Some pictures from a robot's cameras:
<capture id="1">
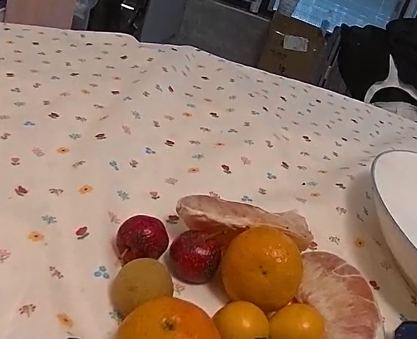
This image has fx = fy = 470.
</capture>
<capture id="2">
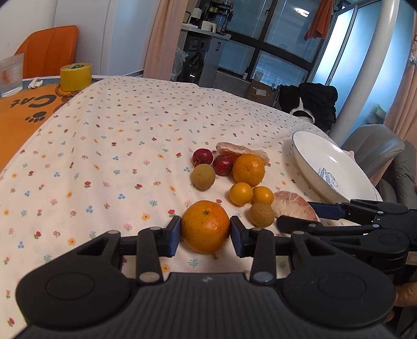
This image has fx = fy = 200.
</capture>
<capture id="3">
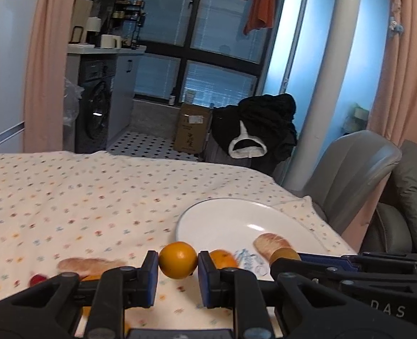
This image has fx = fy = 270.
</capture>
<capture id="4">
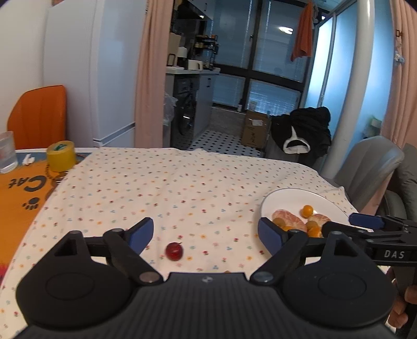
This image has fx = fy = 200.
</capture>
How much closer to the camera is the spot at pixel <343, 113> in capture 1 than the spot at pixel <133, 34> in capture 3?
1909mm
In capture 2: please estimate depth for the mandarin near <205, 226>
134mm
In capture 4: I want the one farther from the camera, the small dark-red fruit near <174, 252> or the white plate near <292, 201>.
The white plate
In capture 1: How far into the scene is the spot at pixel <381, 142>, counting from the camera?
477mm
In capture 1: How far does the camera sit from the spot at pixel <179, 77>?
437mm
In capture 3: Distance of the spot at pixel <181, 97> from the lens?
2769mm
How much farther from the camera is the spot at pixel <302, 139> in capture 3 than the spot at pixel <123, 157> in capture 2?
1116mm
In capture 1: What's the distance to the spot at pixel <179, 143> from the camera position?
336mm
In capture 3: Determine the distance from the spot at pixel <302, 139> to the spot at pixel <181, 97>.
1738mm
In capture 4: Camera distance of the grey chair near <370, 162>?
852mm
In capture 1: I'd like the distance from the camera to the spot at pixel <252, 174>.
330mm
